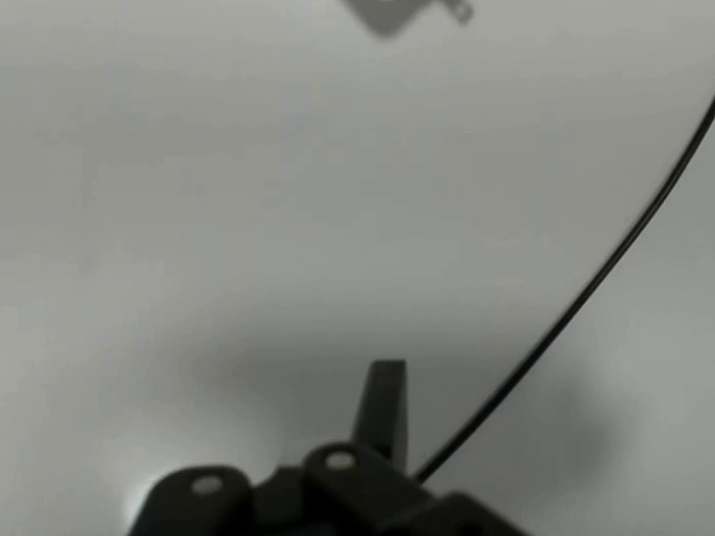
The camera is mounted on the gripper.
The depth of pixel x=389, y=508 is 9.9 cm.
Looking through the camera, pixel x=20, y=18 is about 22.2 cm away.
Pixel x=524, y=111 has a depth from the camera of 28.0 cm.
The z-distance from the camera to pixel x=272, y=232 is 26.8 cm.
